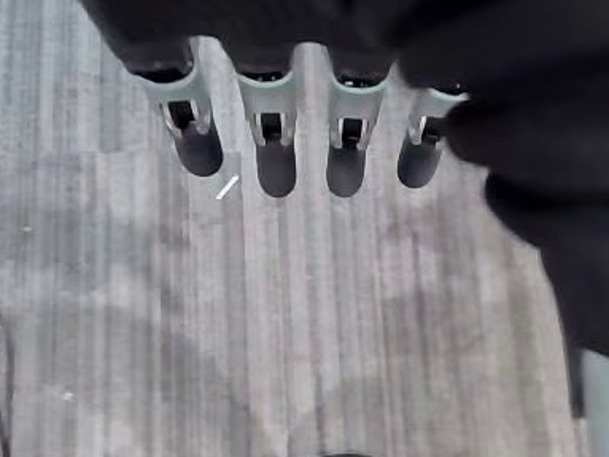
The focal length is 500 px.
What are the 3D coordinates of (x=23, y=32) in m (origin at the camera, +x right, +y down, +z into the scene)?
(-0.350, -0.241, 0.664)

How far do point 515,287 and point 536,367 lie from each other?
0.101 meters

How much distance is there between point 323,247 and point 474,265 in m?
0.193

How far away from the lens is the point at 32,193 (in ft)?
2.036

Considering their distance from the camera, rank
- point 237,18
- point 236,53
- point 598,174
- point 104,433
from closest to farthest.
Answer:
point 598,174
point 237,18
point 236,53
point 104,433

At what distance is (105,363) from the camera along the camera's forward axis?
0.580 m

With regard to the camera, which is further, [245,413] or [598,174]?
[245,413]

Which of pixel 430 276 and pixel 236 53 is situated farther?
pixel 430 276

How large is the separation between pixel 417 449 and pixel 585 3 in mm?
598

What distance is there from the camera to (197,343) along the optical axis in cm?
58.8

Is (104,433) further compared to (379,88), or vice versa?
(104,433)

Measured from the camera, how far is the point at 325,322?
0.596 m

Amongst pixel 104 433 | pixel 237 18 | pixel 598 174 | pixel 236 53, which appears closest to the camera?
pixel 598 174

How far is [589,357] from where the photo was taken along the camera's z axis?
0.218ft

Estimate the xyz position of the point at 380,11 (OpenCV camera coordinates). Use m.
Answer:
(0.009, -0.025, 0.062)

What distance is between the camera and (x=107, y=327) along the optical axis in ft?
1.935

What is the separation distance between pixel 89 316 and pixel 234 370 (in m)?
0.183

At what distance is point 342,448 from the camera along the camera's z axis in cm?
55.8

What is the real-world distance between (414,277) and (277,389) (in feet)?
0.709

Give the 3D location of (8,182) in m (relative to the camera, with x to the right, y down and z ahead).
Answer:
(-0.355, -0.053, 0.622)

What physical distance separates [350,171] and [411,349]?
445mm

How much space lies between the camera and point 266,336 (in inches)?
23.25

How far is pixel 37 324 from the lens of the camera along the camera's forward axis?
587 millimetres
